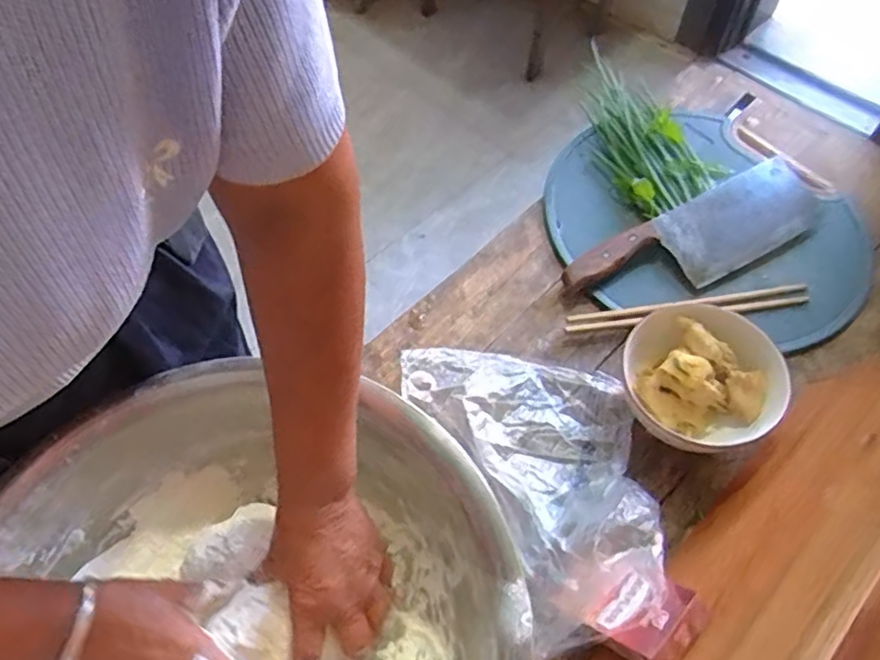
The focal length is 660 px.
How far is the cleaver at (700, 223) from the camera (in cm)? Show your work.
Edges: (570, 292), (799, 174)
Real size ≈ 27.6 cm
Size in pixels = √((799 − 570)² + (292 − 174)²) = 258 px
Distance = focal length × real size ÷ size in pixels = 660 × 27.6 ÷ 258 = 70.6 cm
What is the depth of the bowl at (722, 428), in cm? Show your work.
Edges: (623, 379), (790, 379)
Real size ≈ 15.3 cm
Size in pixels = 790 − 623 = 167 px
Distance = focal length × real size ÷ size in pixels = 660 × 15.3 ÷ 167 = 60.5 cm
